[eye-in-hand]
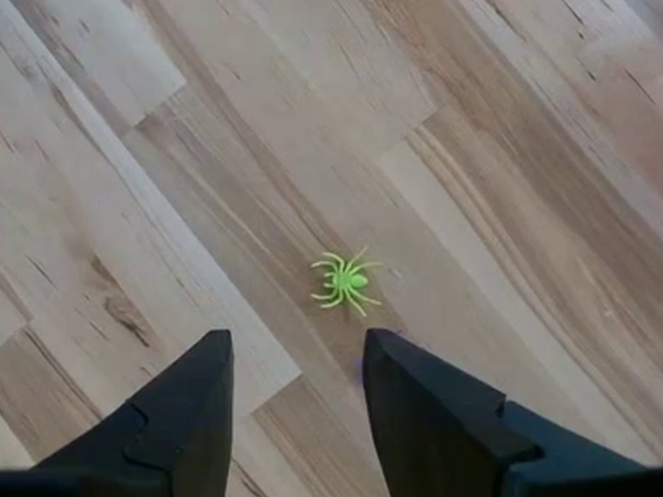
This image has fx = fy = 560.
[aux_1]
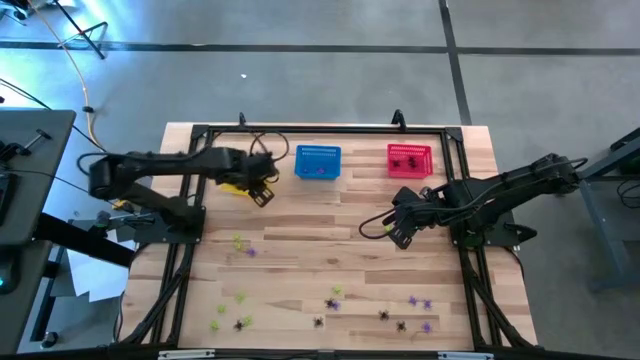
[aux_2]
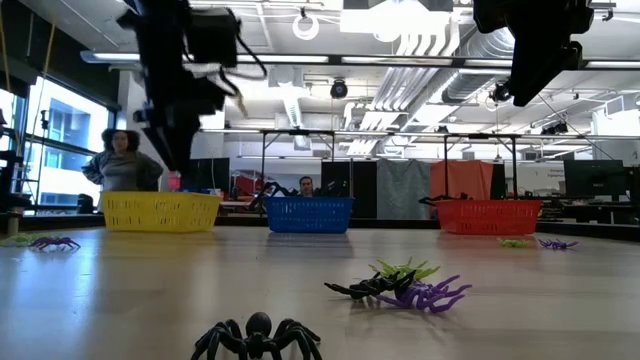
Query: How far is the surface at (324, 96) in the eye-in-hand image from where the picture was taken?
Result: Roughly 27.3 cm.
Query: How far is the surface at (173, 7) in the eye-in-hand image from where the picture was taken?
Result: The surface at (173, 7) in the eye-in-hand image sits about 27.1 cm away.
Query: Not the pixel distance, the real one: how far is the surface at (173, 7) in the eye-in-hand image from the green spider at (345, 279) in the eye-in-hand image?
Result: roughly 15.8 cm
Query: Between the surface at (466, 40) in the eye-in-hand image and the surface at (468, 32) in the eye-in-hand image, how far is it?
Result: roughly 0.4 cm
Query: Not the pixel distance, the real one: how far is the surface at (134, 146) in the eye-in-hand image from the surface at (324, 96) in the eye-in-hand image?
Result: The distance is about 9.6 cm.
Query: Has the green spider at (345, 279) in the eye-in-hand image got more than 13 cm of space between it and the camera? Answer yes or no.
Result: Yes
